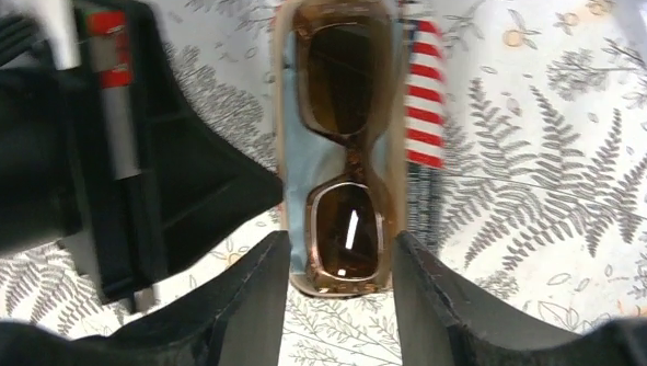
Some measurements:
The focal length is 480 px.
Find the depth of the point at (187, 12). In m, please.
That's 0.255 m.
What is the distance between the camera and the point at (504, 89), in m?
Around 0.237 m.
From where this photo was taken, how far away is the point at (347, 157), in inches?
I'd estimate 9.2 in.
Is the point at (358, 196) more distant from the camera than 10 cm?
yes
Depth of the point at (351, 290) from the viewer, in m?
Roughly 0.250 m from the viewpoint.
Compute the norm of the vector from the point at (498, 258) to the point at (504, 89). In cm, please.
About 9.2 cm, straight-line.
